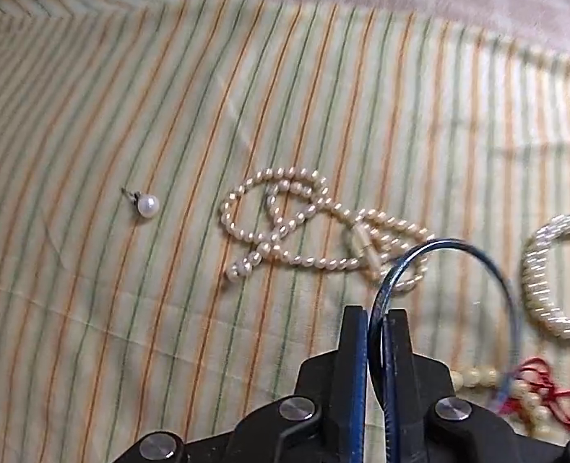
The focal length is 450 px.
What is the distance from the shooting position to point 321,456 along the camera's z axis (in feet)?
0.242

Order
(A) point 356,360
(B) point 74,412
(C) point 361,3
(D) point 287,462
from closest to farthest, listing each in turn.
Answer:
(D) point 287,462 → (A) point 356,360 → (B) point 74,412 → (C) point 361,3

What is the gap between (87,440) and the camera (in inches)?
5.41

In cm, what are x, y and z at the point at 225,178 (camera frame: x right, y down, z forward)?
(-2.3, -2.0, 17.1)

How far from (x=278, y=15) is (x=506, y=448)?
0.197m

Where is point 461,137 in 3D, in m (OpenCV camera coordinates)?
(0.076, -0.041, 0.180)

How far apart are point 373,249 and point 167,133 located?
0.309ft

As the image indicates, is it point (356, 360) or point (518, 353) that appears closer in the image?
point (356, 360)

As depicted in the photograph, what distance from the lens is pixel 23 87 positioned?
0.179m

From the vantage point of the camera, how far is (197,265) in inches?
6.25

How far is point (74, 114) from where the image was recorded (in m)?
0.175

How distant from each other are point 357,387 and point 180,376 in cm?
8.0

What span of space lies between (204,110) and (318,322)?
0.316 ft

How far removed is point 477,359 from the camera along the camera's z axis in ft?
0.496

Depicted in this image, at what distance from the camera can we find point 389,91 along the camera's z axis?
0.185 m

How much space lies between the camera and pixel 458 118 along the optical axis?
0.598 feet

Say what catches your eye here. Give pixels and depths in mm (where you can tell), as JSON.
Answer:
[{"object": "pink pearl strand", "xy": [312, 230]}, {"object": "thin blue bangle", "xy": [460, 251]}, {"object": "single pearl earring", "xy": [146, 206], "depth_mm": 162}]
